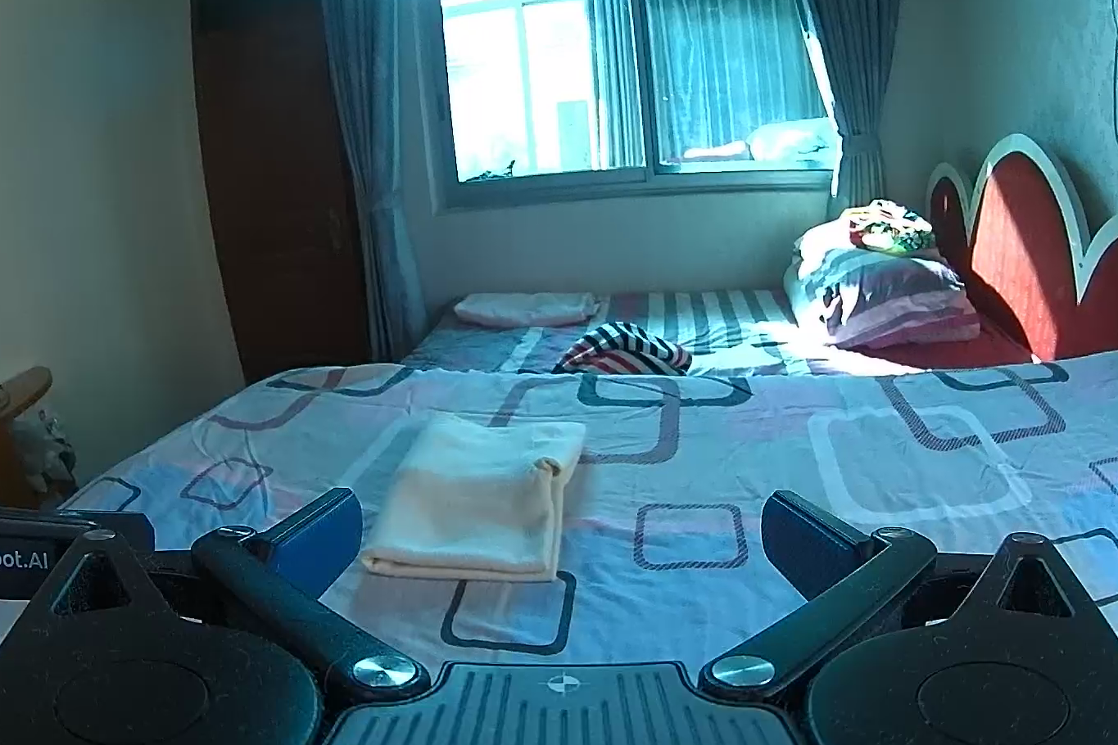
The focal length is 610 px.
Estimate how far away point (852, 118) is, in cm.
200.9
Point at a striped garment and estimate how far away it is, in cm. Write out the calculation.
Location: (631, 351)
Edge pixels: (571, 347), (684, 349)
Size in pixels = √((684 - 571)² + (349 - 347)²) = 113 px
True size ≈ 27.2 cm
Distance from the camera = focal length × true size / size in pixels = 610 × 27.2 / 113 = 146.8 cm
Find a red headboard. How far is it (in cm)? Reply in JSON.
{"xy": [1056, 265], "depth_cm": 123.3}
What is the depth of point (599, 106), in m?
2.35
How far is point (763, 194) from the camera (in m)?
2.26
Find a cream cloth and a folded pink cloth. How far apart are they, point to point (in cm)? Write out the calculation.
Cream cloth: at (477, 498), depth ≈ 60.1 cm
Folded pink cloth: at (522, 308), depth ≈ 222.4 cm
Difference across the image ≈ 30.0 cm
Depth difference = 222.4 - 60.1 = 162.3 cm
Straight-line distance = √(difference across the image² + depth difference²) = √(30.0² + 162.3²) = 165.0 cm
